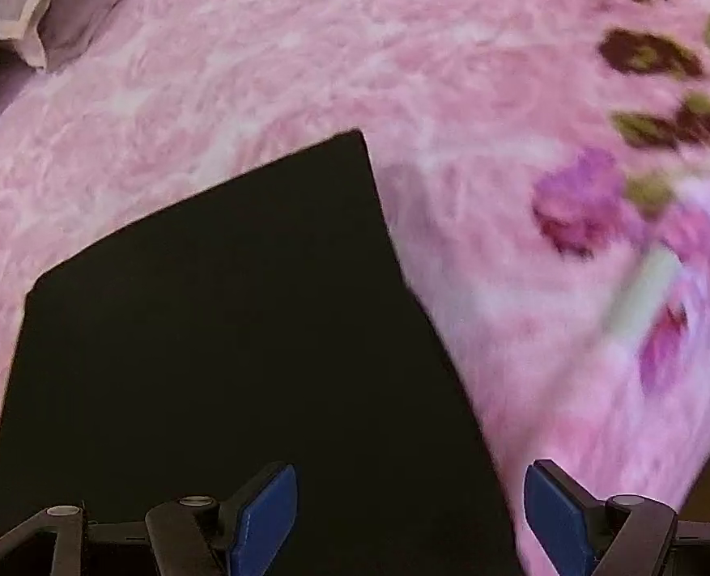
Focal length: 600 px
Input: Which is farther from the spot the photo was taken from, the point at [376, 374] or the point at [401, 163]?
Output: point at [401, 163]
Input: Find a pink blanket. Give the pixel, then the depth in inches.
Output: [325, 35], 17.7 inches
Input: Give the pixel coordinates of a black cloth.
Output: [244, 383]
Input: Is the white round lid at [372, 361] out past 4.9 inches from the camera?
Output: not in this picture
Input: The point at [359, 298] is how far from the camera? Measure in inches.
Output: 9.7
